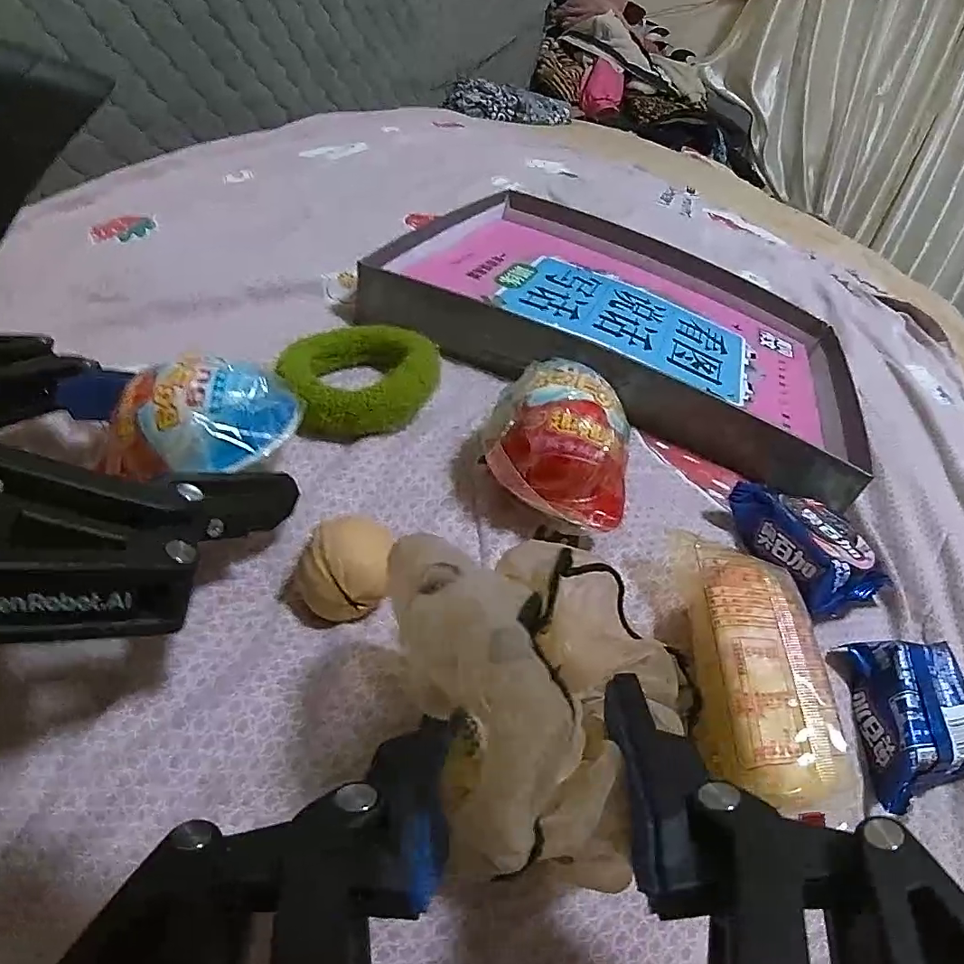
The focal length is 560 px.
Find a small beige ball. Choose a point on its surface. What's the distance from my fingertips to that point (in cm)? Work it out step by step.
Where the fingertips would meet: pixel (544, 701), depth ≈ 12.9 cm
Small beige ball: pixel (341, 575), depth ≈ 15.1 cm
Ahead = object depth − fingertip depth = 15.1 − 12.9 = 2.2 cm
Right of the fingertips ≈ -5.7 cm
Down from the fingertips ≈ -2.9 cm
Total distance = √(ahead² + right² + down²) = √(2.2² + (-5.7)² + (-2.9)²) = 6.8 cm
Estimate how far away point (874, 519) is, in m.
0.276
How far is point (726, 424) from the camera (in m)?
0.265
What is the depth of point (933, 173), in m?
1.608
